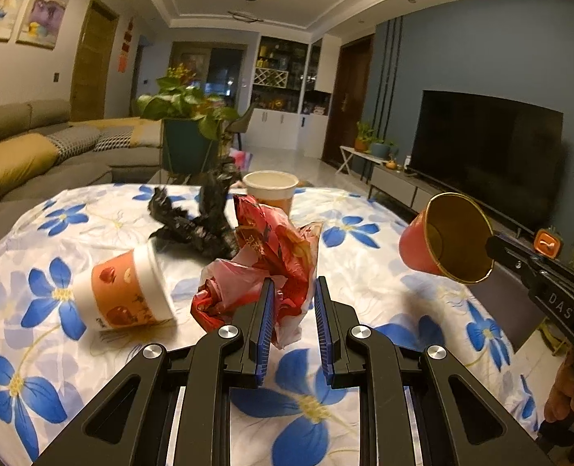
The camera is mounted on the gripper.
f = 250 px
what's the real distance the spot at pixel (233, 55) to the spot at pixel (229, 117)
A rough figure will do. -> ~4.7 meters
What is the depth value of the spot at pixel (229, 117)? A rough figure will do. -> ~0.6 meters
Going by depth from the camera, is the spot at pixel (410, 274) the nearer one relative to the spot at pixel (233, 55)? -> yes
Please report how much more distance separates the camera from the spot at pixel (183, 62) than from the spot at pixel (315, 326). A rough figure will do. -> ~3.6 meters
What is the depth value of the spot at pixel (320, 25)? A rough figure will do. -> ~3.4 meters
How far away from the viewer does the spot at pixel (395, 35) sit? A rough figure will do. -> ~2.2 meters
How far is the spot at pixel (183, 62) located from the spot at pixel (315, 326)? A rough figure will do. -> ~5.4 meters
